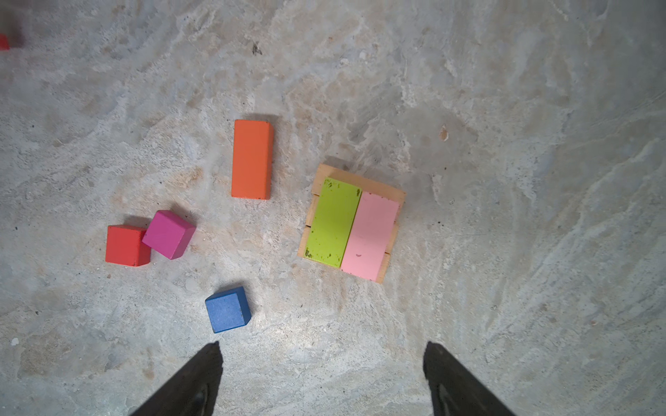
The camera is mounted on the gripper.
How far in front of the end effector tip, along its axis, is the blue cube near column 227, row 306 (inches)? Around 3.6 inches
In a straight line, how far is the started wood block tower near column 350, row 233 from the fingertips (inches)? Around 3.9 inches
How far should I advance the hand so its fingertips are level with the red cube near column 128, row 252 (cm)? Around 11.2 centimetres
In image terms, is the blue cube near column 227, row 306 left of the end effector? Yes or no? Yes
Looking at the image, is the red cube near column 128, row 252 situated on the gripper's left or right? Left
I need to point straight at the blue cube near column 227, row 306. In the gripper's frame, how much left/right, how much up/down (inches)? 3.1 inches to the left; 2.5 inches down
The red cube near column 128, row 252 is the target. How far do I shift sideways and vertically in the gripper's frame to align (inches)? 6.5 inches to the left; 0.9 inches down
